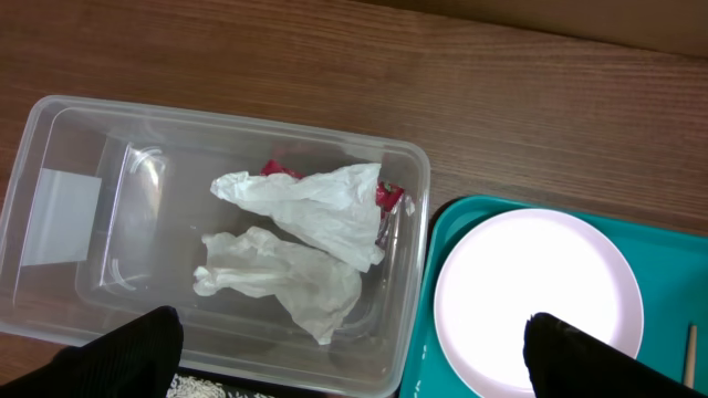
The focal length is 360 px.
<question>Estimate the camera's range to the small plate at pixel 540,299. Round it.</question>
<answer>About 0.34 m from the camera.</answer>
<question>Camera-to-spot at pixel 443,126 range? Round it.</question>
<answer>0.37 m, roughly.</answer>
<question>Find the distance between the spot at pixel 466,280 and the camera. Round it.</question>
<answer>I'd say 0.34 m.</answer>
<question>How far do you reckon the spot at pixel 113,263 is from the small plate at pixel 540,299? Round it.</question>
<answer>Around 0.43 m.</answer>
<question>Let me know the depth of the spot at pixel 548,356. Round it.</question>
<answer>0.09 m, roughly.</answer>
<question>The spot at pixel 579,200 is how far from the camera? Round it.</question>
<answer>It's roughly 0.35 m from the lens.</answer>
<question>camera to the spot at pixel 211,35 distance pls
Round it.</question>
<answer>The depth is 0.39 m.</answer>
